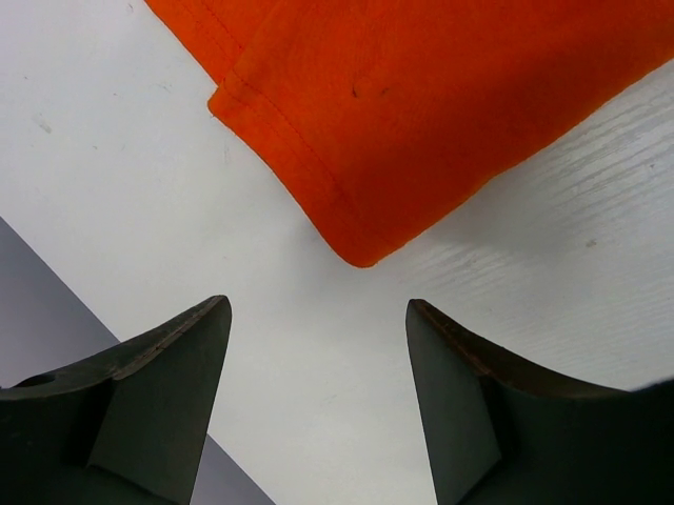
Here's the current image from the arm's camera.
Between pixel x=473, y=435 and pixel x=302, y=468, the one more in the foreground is pixel x=473, y=435.
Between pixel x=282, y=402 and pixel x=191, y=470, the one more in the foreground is pixel x=191, y=470.
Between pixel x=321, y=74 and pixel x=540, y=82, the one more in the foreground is pixel x=540, y=82.
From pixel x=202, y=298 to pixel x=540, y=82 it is 7.8 inches.
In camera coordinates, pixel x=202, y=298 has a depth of 9.5 inches.
